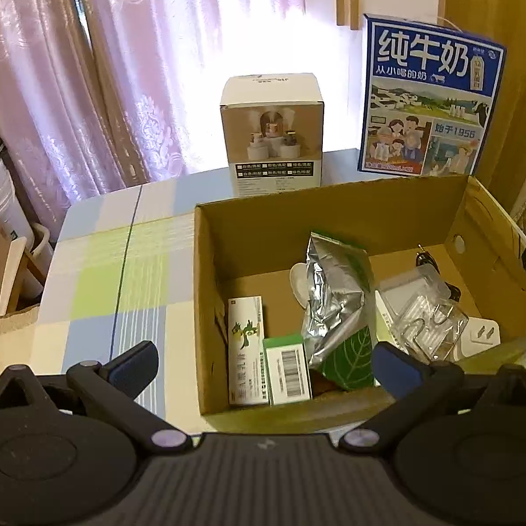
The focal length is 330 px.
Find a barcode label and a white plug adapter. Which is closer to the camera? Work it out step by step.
Barcode label: at (287, 372), depth ≈ 22.1 cm
White plug adapter: at (480, 334), depth ≈ 30.4 cm
Comparison: 22.1 < 30.4
Closer: barcode label
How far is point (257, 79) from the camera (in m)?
0.410
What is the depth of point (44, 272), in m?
1.195
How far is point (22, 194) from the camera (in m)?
1.191
